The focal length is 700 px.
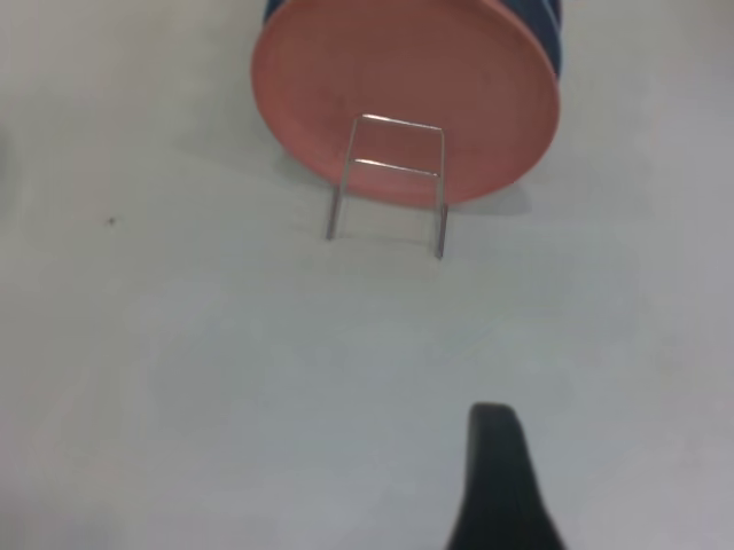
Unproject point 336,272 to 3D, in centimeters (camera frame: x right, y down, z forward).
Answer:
(-1.8, -0.7, 51.9)

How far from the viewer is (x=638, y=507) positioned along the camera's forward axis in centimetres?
45.4

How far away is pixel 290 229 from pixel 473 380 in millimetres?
178

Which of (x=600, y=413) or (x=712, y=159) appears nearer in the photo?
(x=600, y=413)

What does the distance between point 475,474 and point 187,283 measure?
1.433ft

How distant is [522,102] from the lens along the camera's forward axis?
45.1 centimetres

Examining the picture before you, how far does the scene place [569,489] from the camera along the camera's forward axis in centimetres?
45.7

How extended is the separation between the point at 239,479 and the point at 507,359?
0.658ft

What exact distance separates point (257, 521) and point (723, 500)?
30.1 cm

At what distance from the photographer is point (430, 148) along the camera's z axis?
51.0 centimetres

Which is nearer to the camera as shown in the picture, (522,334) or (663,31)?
(522,334)

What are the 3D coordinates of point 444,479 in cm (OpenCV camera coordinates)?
(5.5, 13.0, 45.7)

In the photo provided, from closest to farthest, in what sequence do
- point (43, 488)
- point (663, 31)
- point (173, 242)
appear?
1. point (43, 488)
2. point (173, 242)
3. point (663, 31)

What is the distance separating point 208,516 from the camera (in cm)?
44.4

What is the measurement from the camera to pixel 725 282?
525 millimetres

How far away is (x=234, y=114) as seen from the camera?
1.898 feet

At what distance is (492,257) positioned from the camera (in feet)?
1.734

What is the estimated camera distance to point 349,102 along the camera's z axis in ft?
1.613

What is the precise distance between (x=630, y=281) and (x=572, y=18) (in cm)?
26.3

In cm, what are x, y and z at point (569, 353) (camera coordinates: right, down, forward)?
(14.8, 5.2, 49.7)

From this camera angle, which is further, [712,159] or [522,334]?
[712,159]

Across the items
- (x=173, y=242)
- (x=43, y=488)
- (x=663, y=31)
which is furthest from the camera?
(x=663, y=31)

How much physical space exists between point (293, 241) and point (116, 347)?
147 mm
